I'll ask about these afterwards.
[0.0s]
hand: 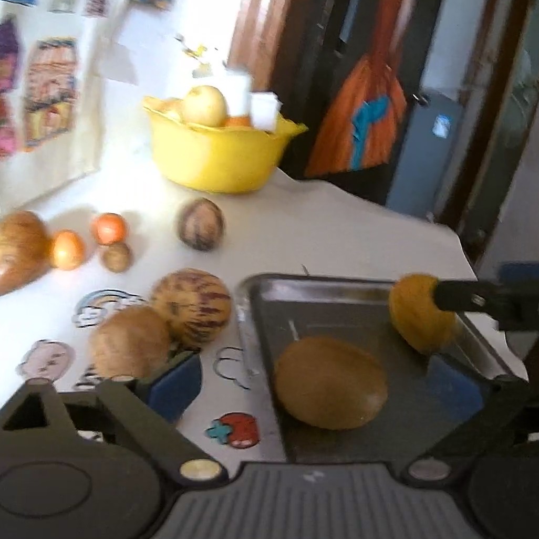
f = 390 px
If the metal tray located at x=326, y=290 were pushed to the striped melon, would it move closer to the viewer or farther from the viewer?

closer

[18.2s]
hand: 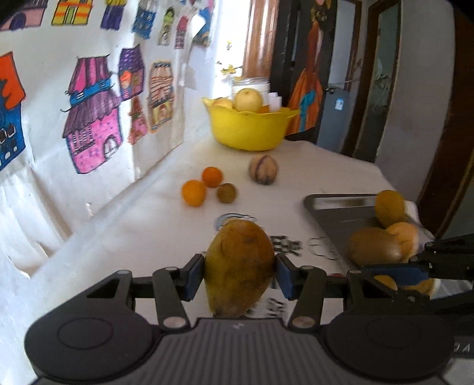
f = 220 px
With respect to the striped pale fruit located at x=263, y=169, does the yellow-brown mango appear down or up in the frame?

down

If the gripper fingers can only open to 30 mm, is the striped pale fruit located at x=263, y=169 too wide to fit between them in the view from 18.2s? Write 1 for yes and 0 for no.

1

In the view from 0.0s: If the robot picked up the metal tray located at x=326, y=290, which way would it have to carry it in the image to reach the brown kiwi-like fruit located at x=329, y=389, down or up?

down

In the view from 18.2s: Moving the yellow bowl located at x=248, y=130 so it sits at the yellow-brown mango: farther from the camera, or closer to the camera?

closer

